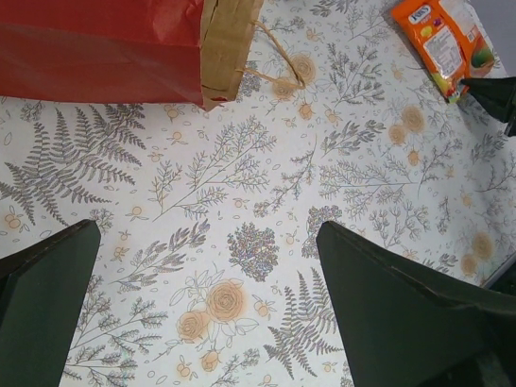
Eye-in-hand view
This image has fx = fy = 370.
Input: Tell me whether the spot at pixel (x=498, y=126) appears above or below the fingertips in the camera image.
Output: above
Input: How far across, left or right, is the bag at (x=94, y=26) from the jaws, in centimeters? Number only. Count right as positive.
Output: -5.2
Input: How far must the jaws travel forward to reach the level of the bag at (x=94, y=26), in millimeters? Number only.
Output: 83
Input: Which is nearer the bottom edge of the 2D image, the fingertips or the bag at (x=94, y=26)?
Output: the fingertips
